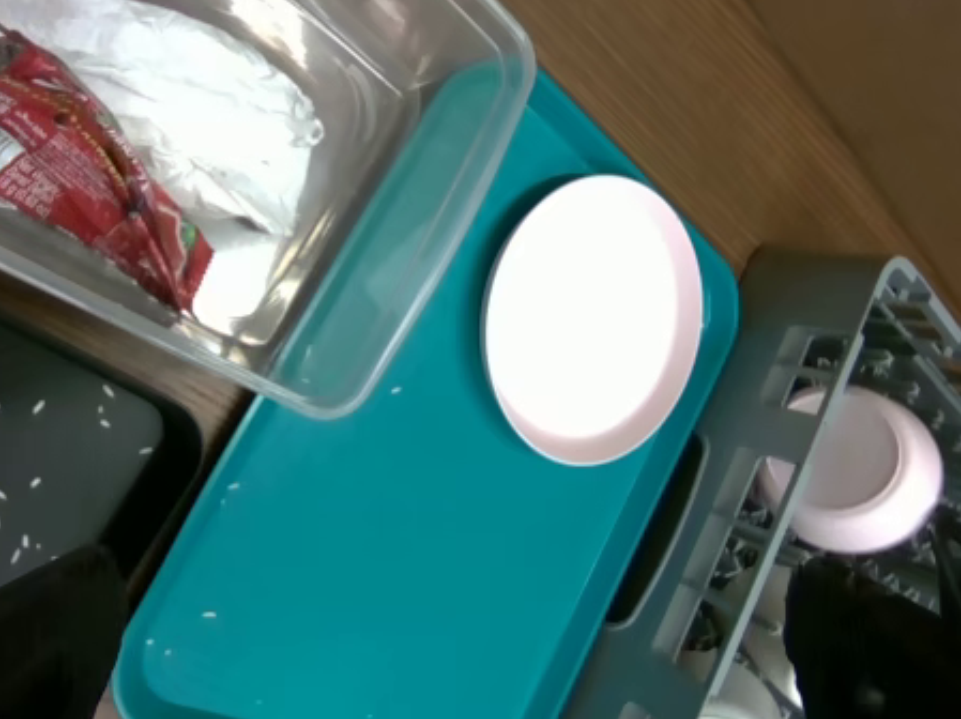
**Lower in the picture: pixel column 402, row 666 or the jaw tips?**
In the picture, pixel column 402, row 666 appears lower than the jaw tips.

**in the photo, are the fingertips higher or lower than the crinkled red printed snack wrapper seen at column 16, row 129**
In the photo, the fingertips appear lower than the crinkled red printed snack wrapper seen at column 16, row 129.

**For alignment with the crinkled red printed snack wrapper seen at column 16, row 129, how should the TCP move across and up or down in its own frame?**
Move 157 mm left and 31 mm up.

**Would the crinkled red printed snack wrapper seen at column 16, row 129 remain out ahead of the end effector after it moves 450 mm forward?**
No

